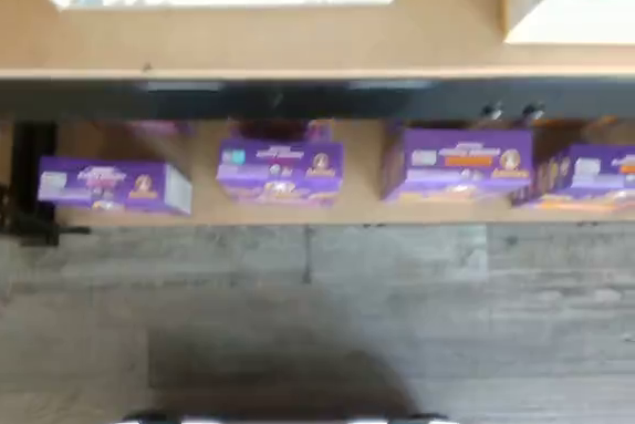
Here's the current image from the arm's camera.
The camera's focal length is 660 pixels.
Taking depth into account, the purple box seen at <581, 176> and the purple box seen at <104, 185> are 53.2cm apart.
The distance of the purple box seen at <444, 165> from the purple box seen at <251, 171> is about 21.4cm.
